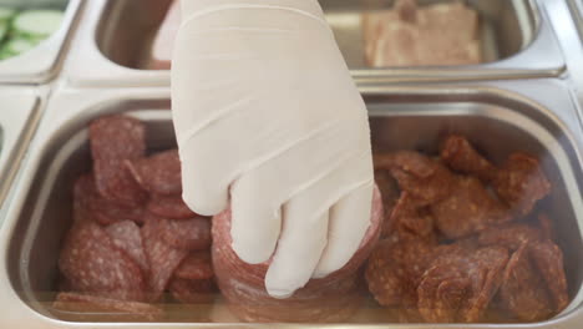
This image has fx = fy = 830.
Width-wise, the sliced cured meat located at (x=304, y=299) comes in at 81 mm.
The dark red meat slice located at (x=106, y=308) lies at roughly 451 mm from the camera.
